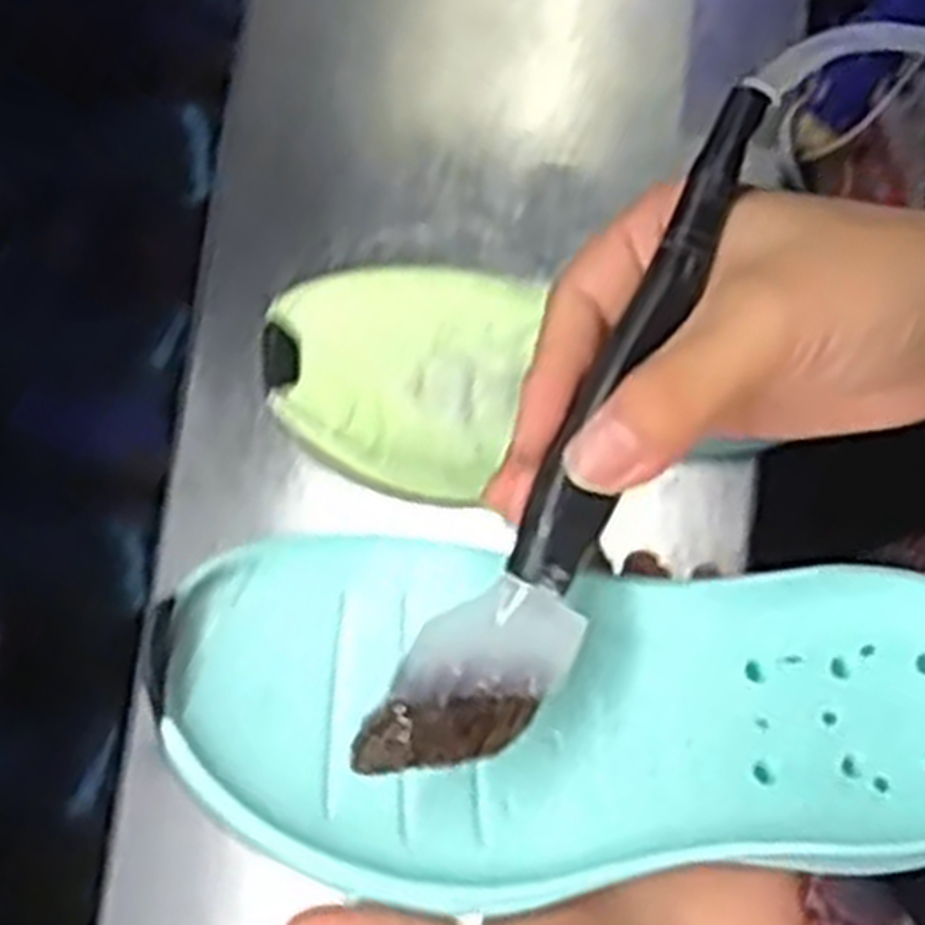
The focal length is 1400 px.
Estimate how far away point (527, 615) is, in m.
0.30
